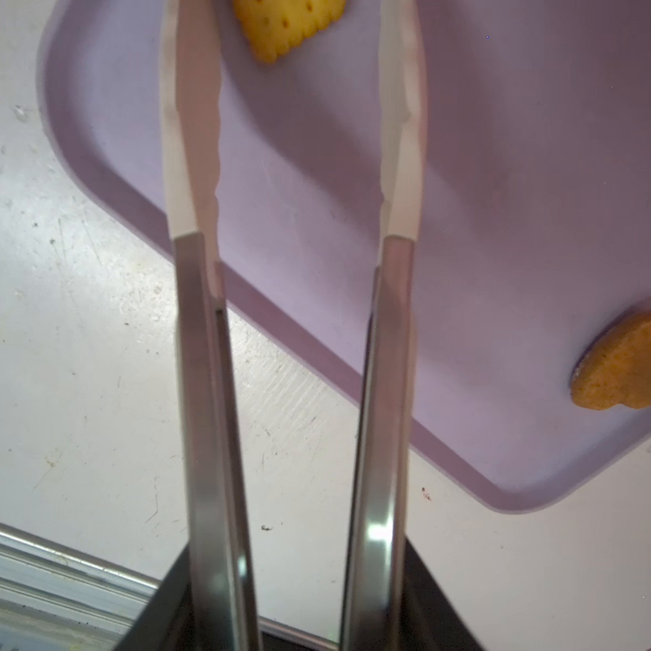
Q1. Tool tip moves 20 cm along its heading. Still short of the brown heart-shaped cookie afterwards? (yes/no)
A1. No.

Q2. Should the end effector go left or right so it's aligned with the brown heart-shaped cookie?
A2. Right.

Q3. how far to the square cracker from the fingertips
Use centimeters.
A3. 14.3 cm.

